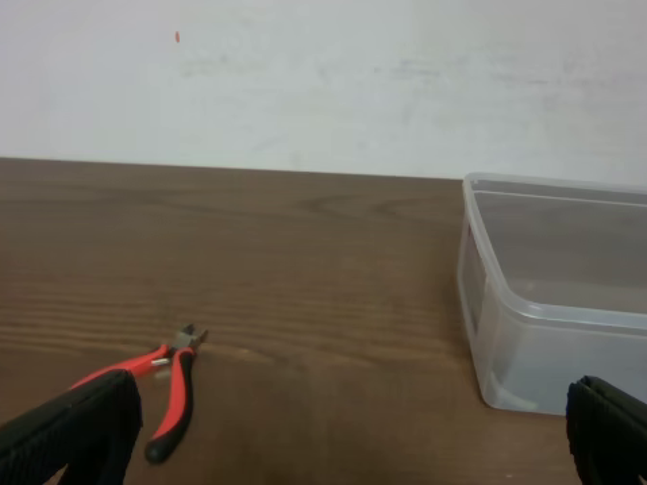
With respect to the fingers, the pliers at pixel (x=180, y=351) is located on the left.
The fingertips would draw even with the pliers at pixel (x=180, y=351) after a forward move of 174 millimeters.
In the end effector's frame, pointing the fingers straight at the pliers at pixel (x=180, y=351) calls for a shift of 124 millimeters left and 135 millimeters down.
